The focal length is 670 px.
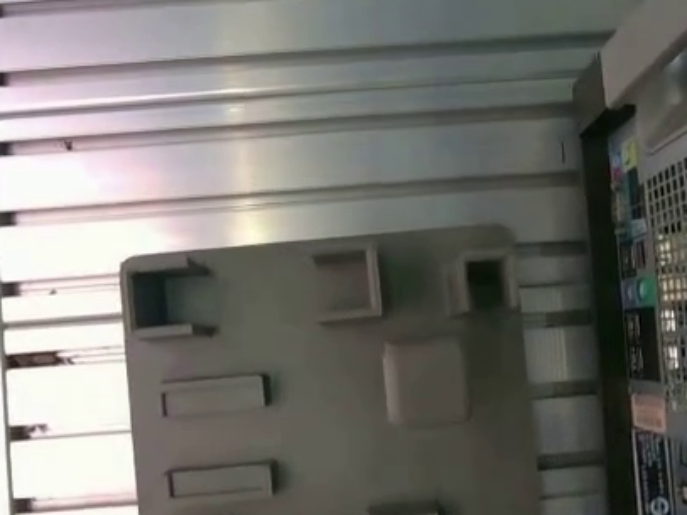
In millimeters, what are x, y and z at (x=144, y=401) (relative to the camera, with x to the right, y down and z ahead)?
(-107, 77, 359)

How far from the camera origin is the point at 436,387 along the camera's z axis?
0.354 m

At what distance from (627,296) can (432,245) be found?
0.107m

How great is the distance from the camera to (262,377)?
0.350 meters

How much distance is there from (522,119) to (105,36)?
24.0 cm

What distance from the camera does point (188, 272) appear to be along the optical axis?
35.9cm

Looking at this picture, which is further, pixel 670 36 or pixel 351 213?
pixel 351 213

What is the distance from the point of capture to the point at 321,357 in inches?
14.16

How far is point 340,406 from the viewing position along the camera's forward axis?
0.356 metres

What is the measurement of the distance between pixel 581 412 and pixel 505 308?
0.241 ft

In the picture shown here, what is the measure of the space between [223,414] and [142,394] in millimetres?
45

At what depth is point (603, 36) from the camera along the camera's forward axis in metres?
0.385

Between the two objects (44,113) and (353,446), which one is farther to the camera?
(44,113)

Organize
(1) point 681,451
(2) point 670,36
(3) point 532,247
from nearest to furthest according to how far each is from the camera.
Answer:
(2) point 670,36 < (1) point 681,451 < (3) point 532,247

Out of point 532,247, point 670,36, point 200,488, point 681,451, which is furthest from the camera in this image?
point 532,247

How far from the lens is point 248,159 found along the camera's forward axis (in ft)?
1.257

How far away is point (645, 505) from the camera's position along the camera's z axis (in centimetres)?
33.8

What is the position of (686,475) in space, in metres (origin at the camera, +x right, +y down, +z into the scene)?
(0.162, 0.102, 0.299)

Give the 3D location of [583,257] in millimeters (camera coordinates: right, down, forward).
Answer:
(135, 0, 371)

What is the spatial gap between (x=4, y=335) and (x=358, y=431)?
20.3 cm

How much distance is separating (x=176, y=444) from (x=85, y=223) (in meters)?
0.133

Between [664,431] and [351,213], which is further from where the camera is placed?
[351,213]

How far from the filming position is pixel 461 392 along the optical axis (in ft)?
1.166
